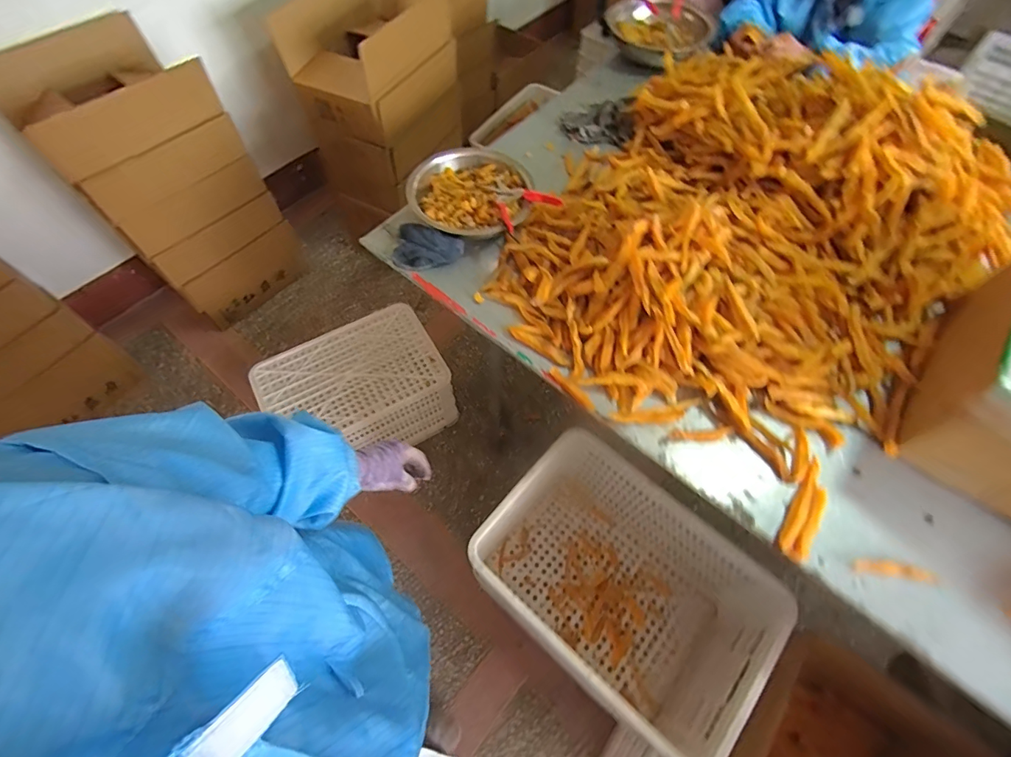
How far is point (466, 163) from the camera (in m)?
0.962
